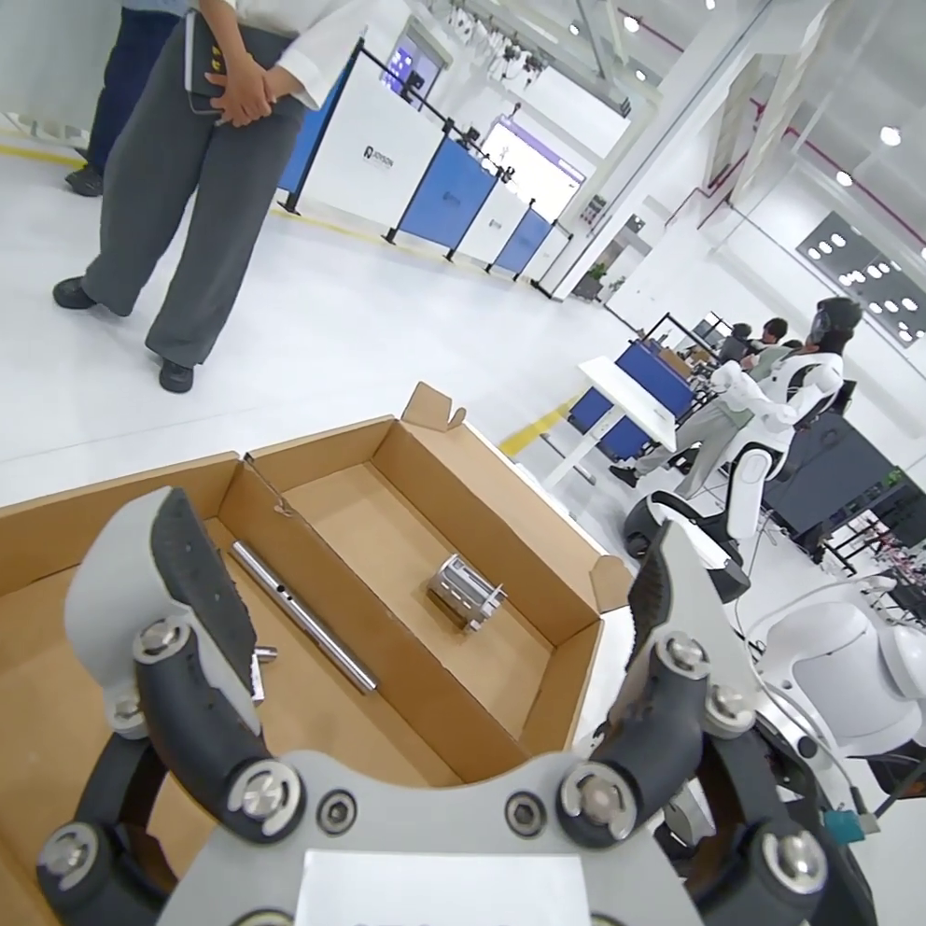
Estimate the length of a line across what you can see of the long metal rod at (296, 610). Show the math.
Actual size ≈ 15.1 cm
Endpoints: (232, 545), (374, 690)
Apparent size = sqrt((374 - 232)^2 + (690 - 545)^2) = 203 px
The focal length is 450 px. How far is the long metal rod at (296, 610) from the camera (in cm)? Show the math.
Depth = focal length * actual size / apparent size = 450 * 15.1 / 203 = 33.5 cm
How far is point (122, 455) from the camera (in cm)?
113.2
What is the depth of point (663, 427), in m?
2.132
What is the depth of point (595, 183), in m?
5.357
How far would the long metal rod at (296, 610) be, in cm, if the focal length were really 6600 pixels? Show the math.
Depth = focal length * actual size / apparent size = 6600 * 15.1 / 203 = 490.9 cm
